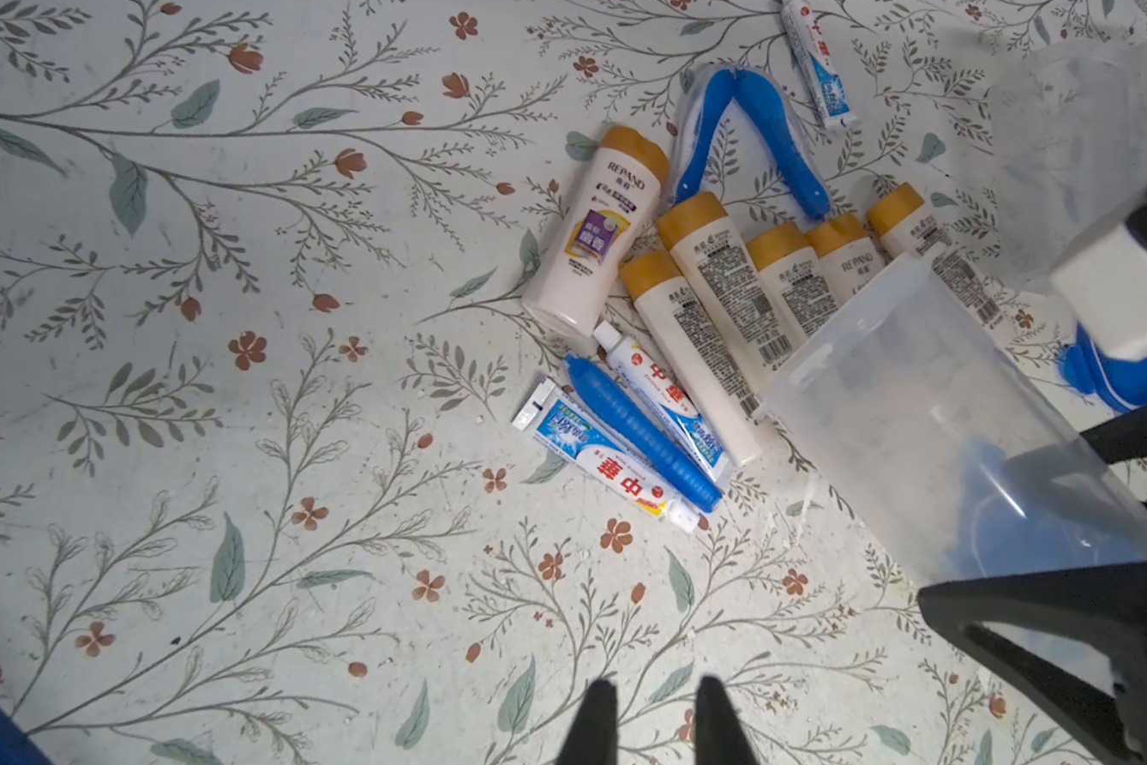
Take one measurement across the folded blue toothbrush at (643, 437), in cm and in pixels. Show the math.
True span ≈ 10.5 cm
Edges: (566, 360), (713, 507)
Span in pixels = √((713 - 566)² + (507 - 360)²) = 208 px
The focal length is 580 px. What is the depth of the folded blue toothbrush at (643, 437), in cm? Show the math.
Depth = focal length × true span / span in pixels = 580 × 10.5 / 208 = 29.3 cm
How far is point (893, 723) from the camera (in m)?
0.316
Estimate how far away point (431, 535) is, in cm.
27.6
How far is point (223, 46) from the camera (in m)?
0.301
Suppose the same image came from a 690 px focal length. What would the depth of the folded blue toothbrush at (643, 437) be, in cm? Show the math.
Depth = focal length × true span / span in pixels = 690 × 10.5 / 208 = 34.8 cm
